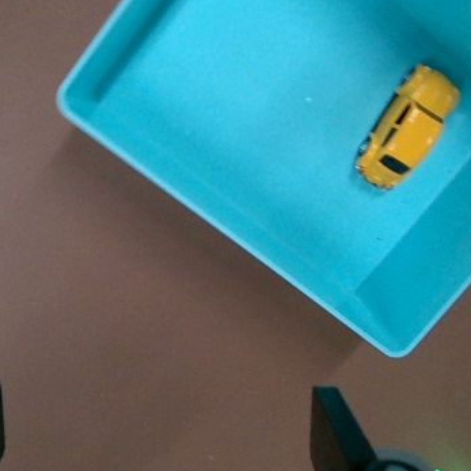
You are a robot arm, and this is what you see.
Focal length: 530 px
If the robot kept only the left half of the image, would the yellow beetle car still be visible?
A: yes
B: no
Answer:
B: no
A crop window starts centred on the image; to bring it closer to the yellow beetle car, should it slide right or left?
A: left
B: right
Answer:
B: right
